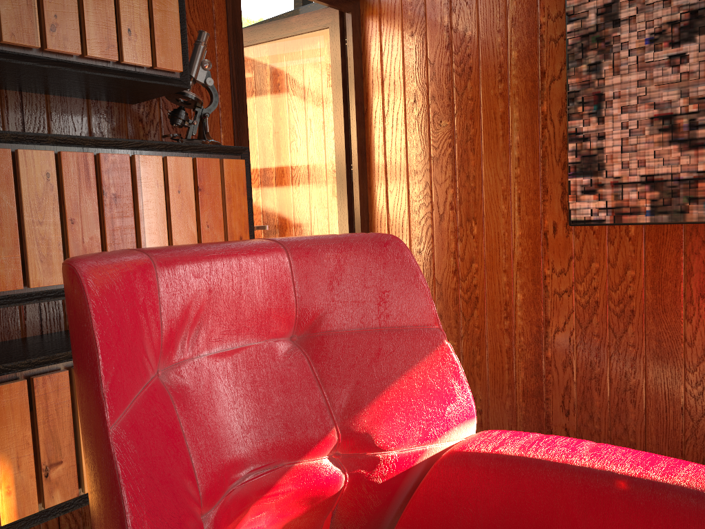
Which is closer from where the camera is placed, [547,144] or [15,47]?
[15,47]

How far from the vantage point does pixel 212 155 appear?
5.84ft

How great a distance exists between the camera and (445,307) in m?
2.57

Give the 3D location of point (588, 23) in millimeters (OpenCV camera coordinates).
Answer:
(782, -798, 2026)

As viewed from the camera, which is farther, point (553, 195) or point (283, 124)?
point (283, 124)

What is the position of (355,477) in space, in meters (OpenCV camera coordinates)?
(0.00, 0.33, 0.94)

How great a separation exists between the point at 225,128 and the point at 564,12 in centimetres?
126

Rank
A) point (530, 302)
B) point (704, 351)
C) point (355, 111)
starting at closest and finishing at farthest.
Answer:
point (704, 351) < point (530, 302) < point (355, 111)

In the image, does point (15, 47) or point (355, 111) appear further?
point (355, 111)

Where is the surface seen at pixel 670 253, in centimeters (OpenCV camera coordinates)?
(104, -4, 199)

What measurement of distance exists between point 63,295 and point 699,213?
1.81 m

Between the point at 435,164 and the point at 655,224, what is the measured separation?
882 mm

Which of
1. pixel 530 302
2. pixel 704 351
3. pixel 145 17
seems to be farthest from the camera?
pixel 530 302

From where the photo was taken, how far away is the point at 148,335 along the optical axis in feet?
2.43

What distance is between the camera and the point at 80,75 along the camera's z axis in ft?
4.92

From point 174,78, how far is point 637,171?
1.46m

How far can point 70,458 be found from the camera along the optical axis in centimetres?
145

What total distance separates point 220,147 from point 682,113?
1.41 m

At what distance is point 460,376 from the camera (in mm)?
968

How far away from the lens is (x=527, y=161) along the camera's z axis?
2273 mm

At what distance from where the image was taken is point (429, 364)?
0.96m

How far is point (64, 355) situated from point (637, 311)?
1.77 meters

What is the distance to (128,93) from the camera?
173cm
